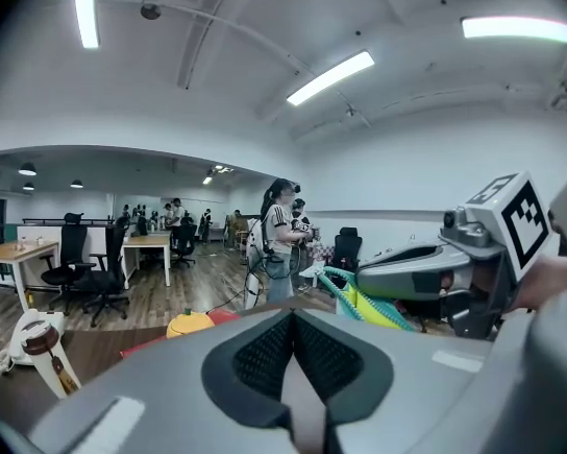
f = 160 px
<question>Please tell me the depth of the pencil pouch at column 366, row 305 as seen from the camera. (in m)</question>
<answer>0.13</answer>
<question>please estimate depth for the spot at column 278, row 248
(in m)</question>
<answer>1.37</answer>
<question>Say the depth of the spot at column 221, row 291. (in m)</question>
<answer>2.43</answer>
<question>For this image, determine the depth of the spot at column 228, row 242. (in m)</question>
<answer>5.99</answer>
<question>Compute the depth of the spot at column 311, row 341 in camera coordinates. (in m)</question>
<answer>0.08</answer>
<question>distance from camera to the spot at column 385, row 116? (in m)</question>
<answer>2.09</answer>
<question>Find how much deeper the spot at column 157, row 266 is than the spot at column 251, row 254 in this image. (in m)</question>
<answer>1.71</answer>
